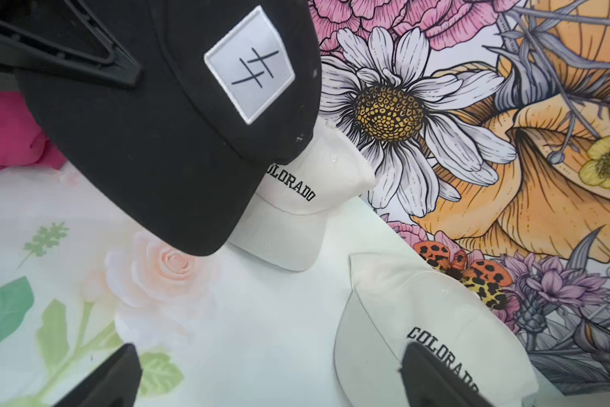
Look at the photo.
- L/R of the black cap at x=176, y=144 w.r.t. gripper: Left.
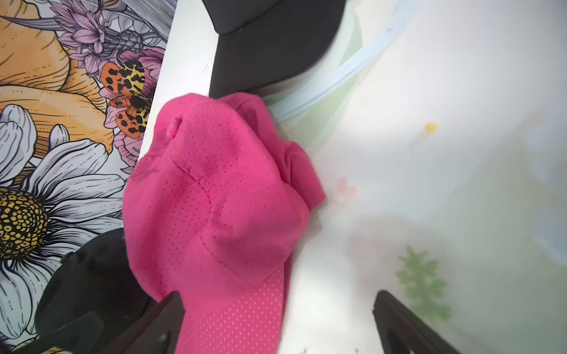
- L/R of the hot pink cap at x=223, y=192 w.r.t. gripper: Left.
